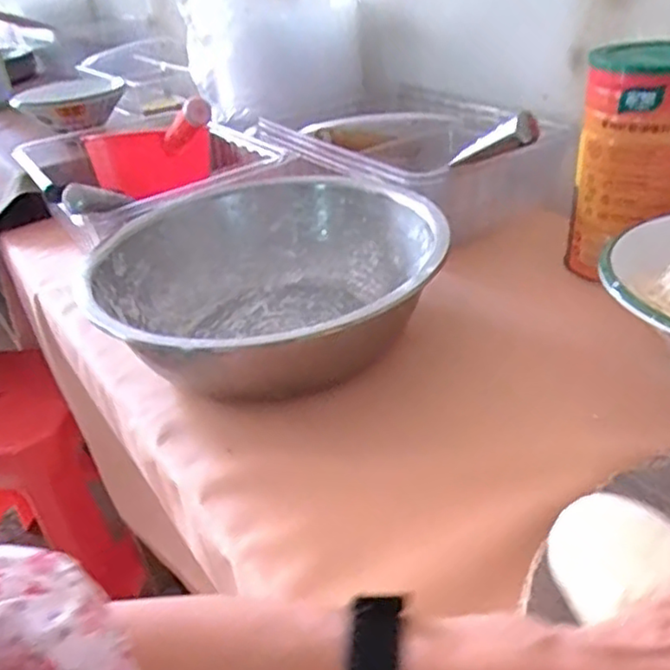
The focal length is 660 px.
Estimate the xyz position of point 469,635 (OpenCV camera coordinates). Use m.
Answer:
(0.051, 0.113, 0.247)

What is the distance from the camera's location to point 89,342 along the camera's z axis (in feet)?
2.31

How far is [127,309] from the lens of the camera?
0.66m

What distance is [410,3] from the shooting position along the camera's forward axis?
100.2 centimetres

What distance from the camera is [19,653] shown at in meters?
0.22

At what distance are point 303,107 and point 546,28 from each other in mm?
389

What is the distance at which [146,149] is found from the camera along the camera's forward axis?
0.85m

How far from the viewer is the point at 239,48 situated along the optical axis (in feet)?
3.10

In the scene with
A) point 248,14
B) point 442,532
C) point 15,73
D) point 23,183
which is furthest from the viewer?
point 15,73

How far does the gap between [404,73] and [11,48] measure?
1089mm

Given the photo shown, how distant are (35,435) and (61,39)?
42.83 inches

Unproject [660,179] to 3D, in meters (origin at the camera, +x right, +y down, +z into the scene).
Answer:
(0.305, -0.146, 0.616)

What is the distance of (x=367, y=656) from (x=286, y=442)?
0.30 metres

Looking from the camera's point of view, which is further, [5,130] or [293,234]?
[5,130]

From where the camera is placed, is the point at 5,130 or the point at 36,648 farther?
the point at 5,130

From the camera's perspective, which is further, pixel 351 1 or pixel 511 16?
pixel 351 1

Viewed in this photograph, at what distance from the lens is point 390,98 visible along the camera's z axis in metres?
1.01

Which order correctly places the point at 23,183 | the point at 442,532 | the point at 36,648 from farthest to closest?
the point at 23,183, the point at 442,532, the point at 36,648

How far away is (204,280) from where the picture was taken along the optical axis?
75.1 centimetres

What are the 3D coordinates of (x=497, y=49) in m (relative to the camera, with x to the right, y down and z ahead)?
(0.248, -0.435, 1.000)

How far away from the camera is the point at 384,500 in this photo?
470mm

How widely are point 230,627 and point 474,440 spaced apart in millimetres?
283

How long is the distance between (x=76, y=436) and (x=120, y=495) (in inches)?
4.42
